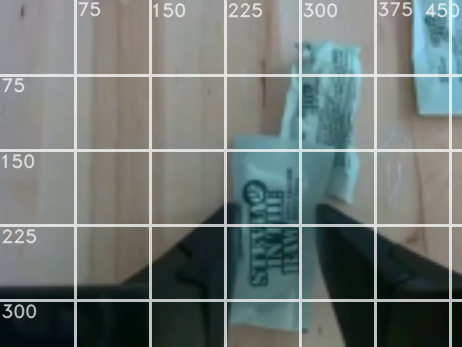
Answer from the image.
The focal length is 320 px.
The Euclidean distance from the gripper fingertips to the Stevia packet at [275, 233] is 7 mm.
